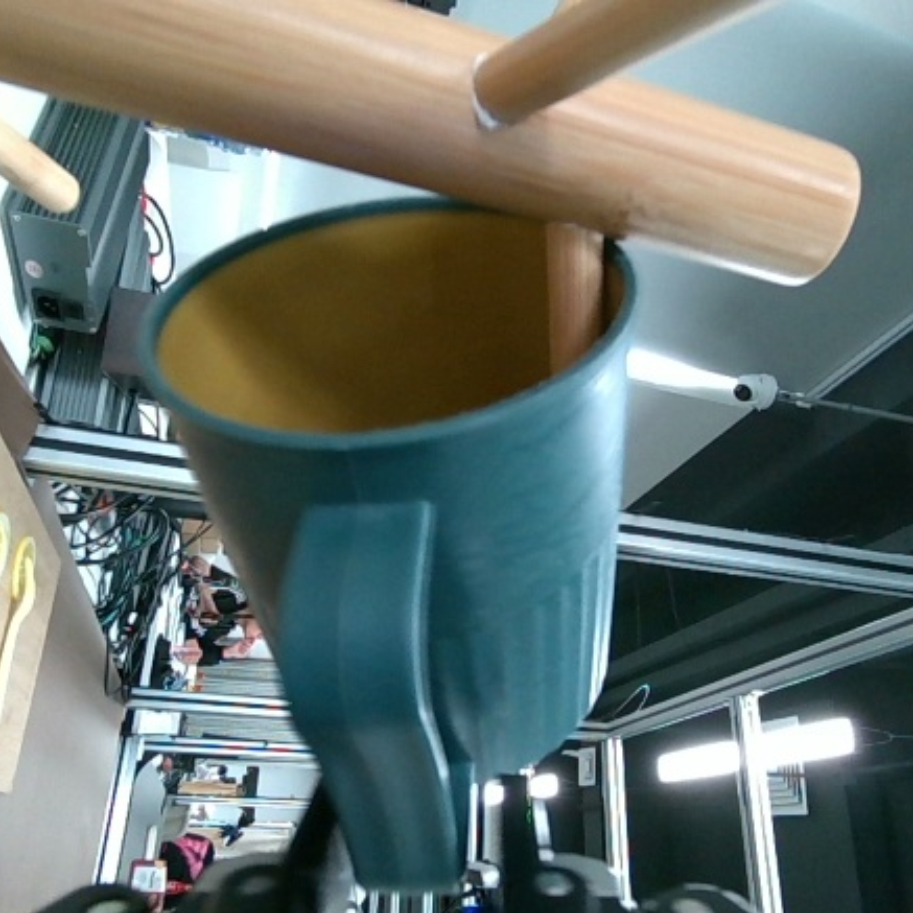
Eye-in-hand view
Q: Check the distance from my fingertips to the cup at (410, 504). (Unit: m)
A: The gap is 0.08 meters.
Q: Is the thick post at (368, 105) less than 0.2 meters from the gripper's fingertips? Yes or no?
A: Yes
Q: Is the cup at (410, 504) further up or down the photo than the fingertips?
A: The cup at (410, 504) is further up in the photo.
